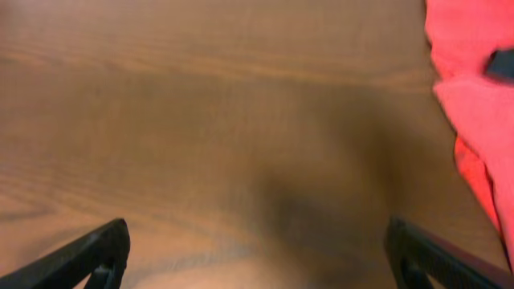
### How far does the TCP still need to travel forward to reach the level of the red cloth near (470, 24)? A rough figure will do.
25 centimetres

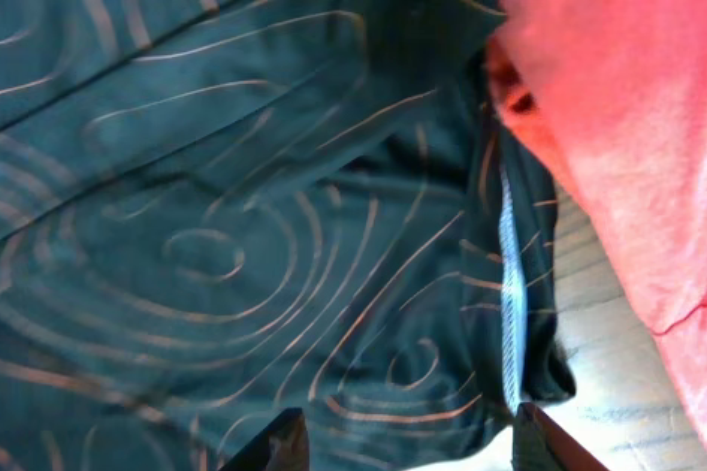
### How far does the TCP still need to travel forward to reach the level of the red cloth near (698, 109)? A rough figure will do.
9 centimetres

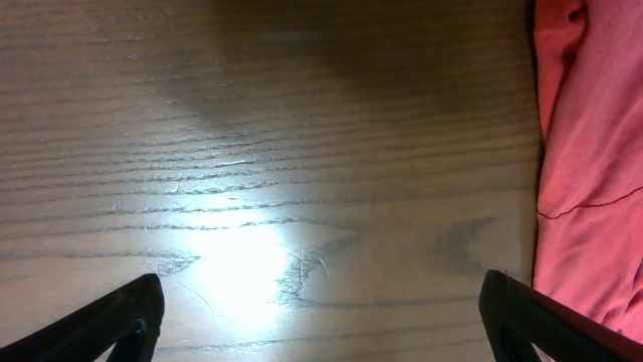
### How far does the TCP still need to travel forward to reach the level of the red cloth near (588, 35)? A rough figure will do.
8 centimetres

